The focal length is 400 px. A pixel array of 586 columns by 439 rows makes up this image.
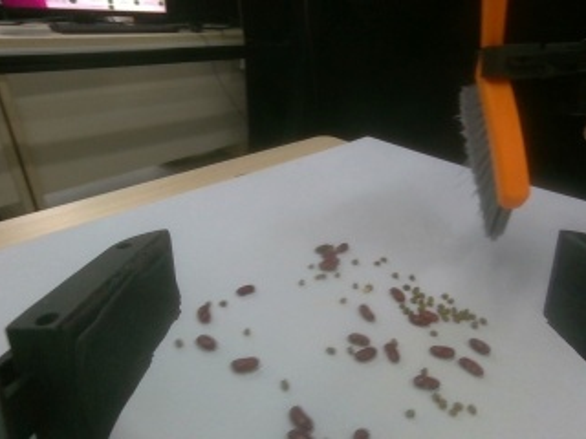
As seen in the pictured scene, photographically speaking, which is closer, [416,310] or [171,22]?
[416,310]

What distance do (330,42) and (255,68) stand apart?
1.170 feet

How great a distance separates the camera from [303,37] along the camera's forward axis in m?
1.419

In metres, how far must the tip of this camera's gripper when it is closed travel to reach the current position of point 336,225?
0.309

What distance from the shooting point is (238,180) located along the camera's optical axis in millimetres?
519

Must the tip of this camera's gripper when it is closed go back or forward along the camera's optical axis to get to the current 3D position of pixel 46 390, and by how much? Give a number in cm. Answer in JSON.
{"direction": "back", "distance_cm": 5.3}

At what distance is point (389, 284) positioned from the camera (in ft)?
1.094

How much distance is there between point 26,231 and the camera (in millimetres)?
434

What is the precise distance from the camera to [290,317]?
0.979ft

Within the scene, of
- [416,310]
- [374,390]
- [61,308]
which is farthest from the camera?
[416,310]

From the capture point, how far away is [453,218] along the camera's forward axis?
43.8cm

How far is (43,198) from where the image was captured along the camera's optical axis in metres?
1.412

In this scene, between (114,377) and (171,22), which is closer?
(114,377)

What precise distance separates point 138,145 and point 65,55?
605mm

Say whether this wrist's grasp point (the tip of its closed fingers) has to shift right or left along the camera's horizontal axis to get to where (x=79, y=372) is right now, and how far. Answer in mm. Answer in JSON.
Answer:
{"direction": "left", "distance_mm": 49}

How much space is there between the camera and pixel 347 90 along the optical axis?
4.392ft

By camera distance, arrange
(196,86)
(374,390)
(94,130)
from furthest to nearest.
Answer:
(196,86), (94,130), (374,390)

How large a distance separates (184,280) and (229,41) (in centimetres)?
135.5

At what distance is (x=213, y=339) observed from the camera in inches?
10.76

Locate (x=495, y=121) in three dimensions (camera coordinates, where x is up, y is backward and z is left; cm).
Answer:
(7.2, -28.0, -14.8)

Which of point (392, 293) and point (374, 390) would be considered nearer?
point (374, 390)

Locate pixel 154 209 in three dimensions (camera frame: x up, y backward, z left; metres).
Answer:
(0.011, -0.444, 0.149)

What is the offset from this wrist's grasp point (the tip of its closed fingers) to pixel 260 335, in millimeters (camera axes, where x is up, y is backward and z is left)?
(-75, -170, 40)

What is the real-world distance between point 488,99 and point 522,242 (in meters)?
0.183

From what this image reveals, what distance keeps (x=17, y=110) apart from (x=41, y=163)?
0.179m

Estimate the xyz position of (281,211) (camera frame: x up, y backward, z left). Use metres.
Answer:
(0.009, -0.449, 0.012)

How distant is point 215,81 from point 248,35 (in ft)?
0.832
